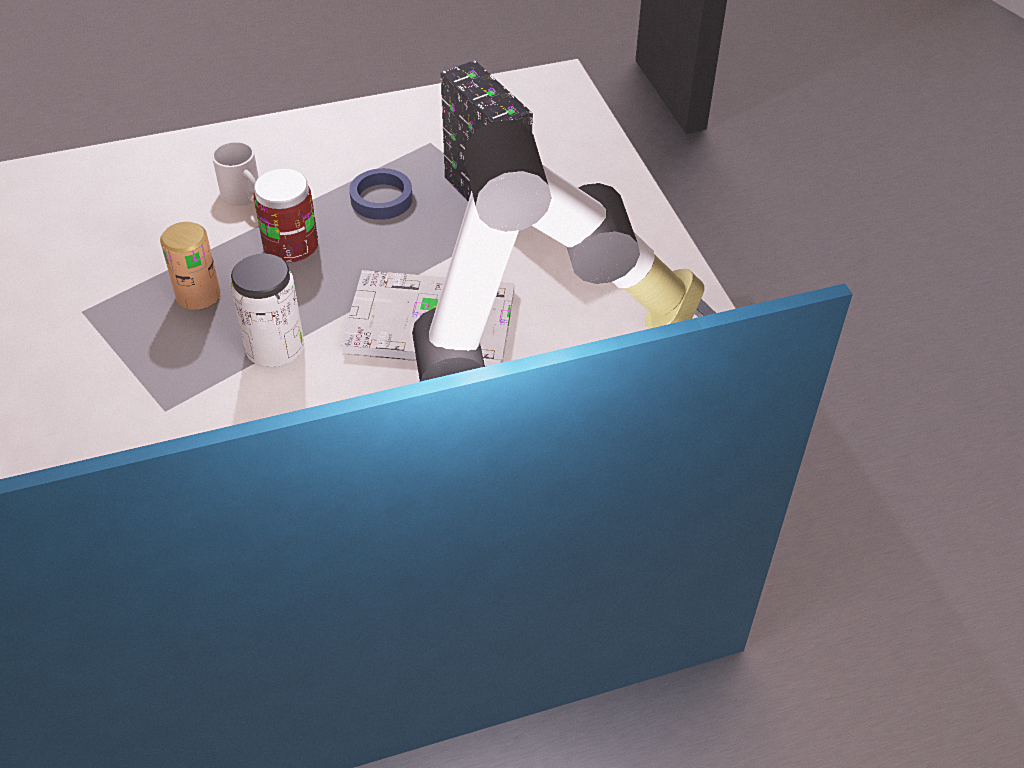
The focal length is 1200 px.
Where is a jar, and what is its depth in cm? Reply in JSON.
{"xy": [267, 310], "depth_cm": 162.4}
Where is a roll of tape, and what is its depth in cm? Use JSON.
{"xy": [385, 207], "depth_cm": 191.1}
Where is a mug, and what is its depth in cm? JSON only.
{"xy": [235, 172], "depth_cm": 189.8}
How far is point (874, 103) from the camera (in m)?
3.233
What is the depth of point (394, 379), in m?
1.700
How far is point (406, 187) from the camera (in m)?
1.945
